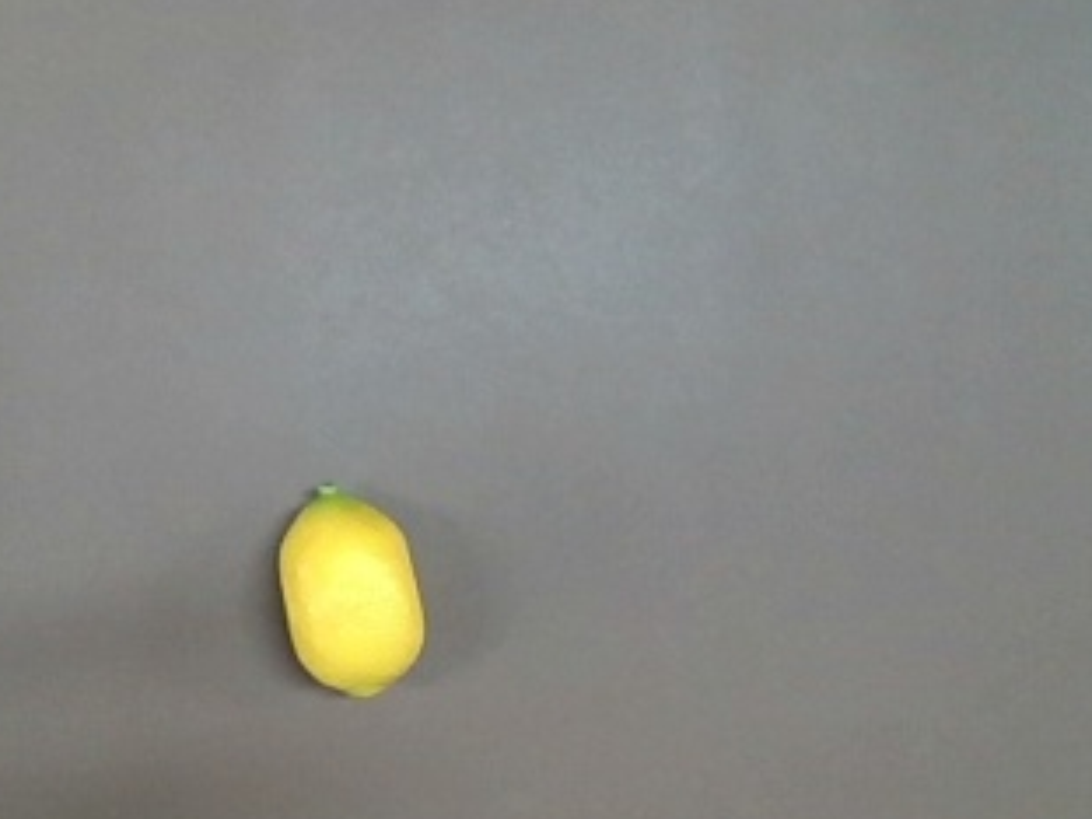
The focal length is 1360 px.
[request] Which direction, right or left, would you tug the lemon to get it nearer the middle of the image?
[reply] right
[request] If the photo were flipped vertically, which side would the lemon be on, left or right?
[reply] left
